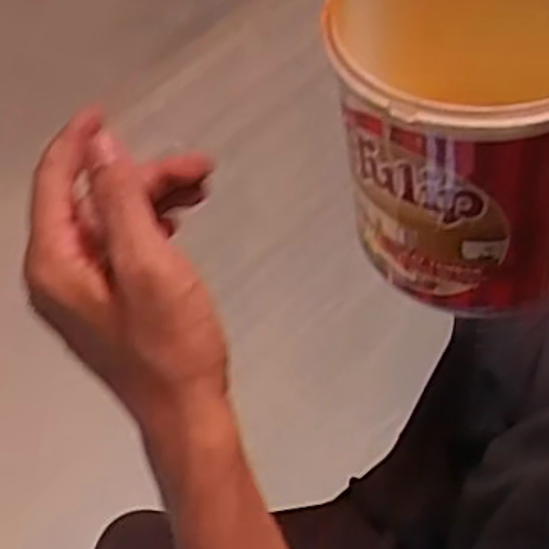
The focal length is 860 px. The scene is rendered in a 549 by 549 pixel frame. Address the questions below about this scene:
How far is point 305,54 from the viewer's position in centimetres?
92.4

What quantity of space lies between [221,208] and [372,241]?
20.22 inches

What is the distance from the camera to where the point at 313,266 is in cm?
132.3

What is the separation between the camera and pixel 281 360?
4.782ft

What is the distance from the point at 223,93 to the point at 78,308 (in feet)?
1.84

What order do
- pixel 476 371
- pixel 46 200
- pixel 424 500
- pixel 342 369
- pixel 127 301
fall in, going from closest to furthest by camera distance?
1. pixel 127 301
2. pixel 46 200
3. pixel 424 500
4. pixel 476 371
5. pixel 342 369

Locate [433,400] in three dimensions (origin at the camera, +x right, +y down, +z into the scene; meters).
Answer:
(0.135, 0.106, 0.736)

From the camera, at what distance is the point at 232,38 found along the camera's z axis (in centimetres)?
80.6

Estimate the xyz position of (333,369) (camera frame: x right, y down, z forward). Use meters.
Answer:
(0.108, 0.174, 1.592)

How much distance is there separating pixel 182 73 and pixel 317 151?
0.35 m

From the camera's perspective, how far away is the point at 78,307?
34.9cm

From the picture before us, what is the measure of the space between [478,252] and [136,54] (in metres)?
0.36

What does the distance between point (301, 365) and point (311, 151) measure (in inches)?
20.40

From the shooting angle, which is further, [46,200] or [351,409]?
[351,409]

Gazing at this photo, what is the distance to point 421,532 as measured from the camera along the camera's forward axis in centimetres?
65.3

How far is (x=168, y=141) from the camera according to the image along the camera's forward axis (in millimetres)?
876

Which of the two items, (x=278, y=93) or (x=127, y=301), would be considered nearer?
(x=127, y=301)

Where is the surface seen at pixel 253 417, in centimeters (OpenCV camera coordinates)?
(-3.4, 24.3, 150.0)

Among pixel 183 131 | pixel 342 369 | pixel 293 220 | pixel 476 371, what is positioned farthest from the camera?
pixel 342 369

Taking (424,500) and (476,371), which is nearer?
(424,500)

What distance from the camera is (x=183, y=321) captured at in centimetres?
34.1

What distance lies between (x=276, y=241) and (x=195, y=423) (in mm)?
853

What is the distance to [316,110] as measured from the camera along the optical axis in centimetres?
103.7
